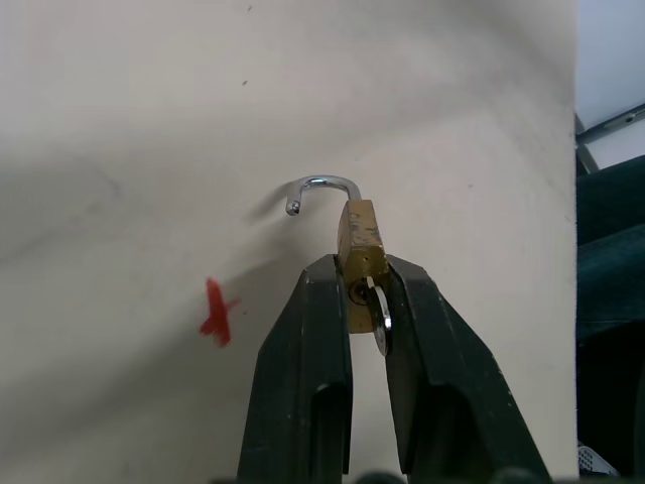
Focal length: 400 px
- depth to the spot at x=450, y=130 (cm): 18
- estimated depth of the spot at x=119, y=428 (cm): 7
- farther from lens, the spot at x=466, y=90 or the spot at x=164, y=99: spot at x=466, y=90
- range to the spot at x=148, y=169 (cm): 10
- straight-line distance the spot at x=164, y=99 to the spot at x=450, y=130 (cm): 13
